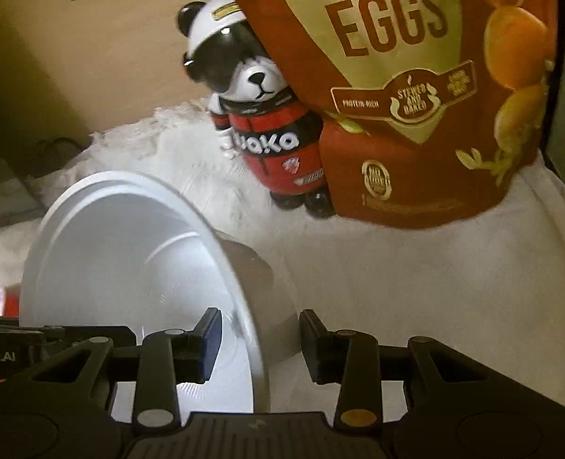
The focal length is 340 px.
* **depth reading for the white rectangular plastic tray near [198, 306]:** not in frame
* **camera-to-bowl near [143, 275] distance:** 15.7 cm
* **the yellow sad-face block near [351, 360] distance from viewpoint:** not in frame
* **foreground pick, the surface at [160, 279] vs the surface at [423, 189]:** the surface at [160, 279]
